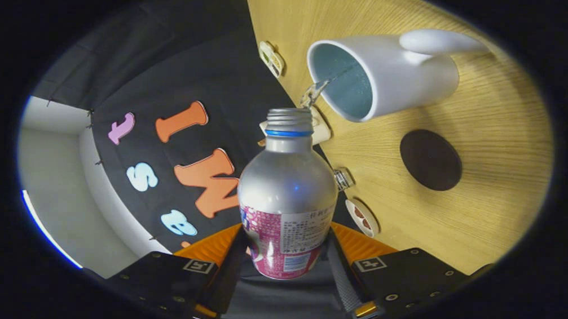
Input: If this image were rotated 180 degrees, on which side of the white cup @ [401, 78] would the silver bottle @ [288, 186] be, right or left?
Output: right
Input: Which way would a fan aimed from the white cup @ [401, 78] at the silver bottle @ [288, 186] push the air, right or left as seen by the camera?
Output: left
